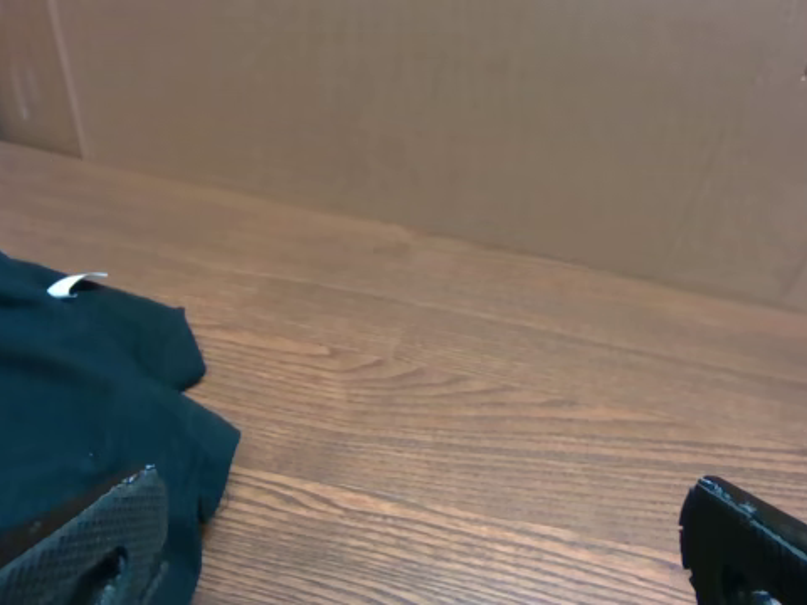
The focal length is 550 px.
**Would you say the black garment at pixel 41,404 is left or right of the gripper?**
Left.

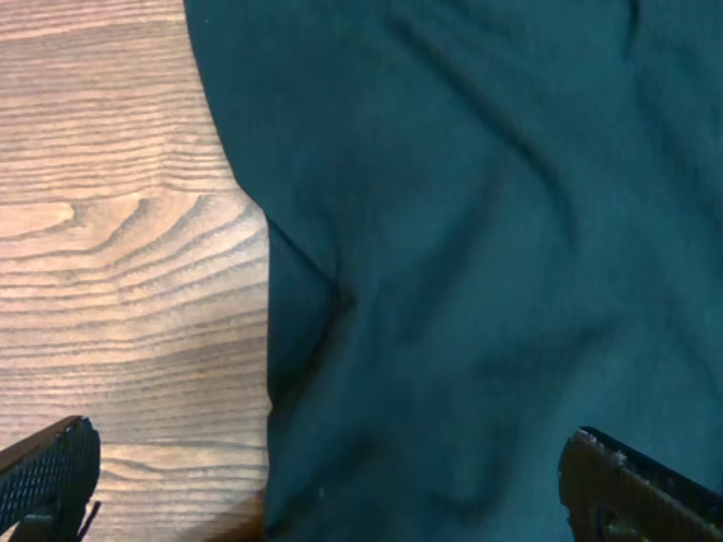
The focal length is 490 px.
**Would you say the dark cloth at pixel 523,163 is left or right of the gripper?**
Right.

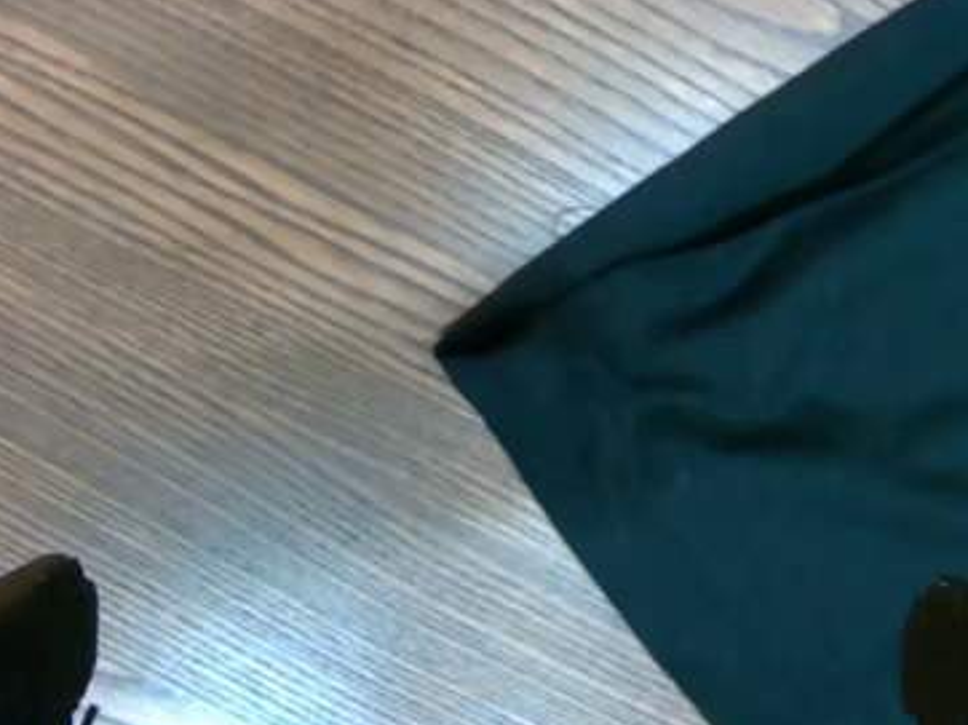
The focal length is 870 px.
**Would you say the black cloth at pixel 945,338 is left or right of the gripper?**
Right.

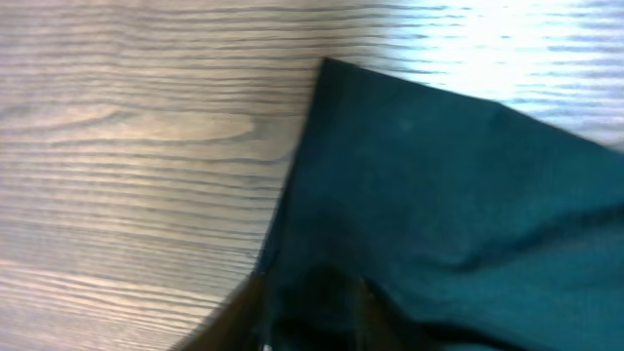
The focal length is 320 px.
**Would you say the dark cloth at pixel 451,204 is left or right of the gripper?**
Right.

